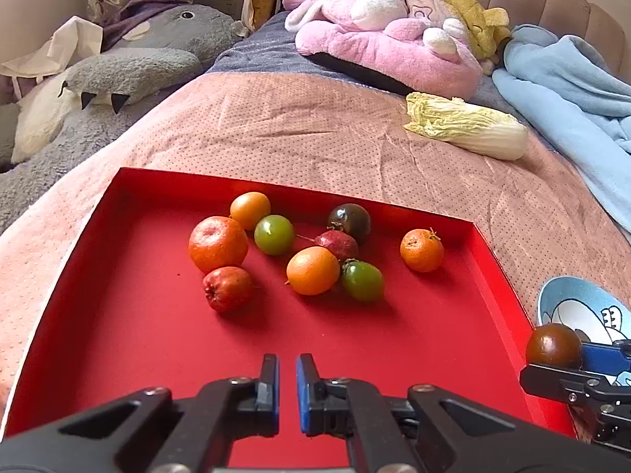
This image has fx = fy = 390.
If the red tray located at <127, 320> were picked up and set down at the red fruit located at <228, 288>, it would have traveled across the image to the right.
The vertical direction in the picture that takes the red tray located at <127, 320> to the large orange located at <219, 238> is up.
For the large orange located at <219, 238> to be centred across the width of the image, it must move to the right.
